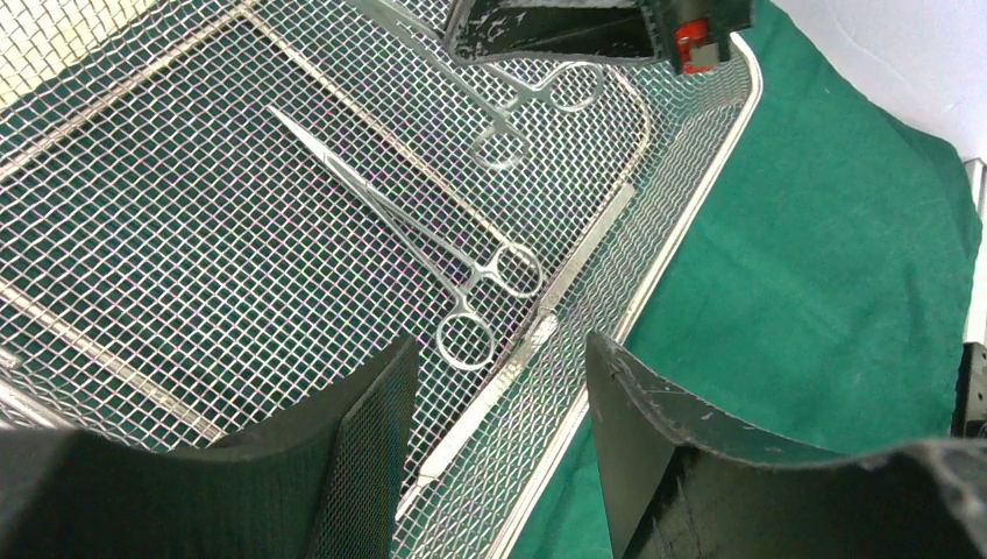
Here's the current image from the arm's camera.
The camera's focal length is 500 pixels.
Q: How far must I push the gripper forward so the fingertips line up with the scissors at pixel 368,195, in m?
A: 0.112 metres
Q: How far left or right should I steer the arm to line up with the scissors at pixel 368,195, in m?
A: 0.067 metres to the left
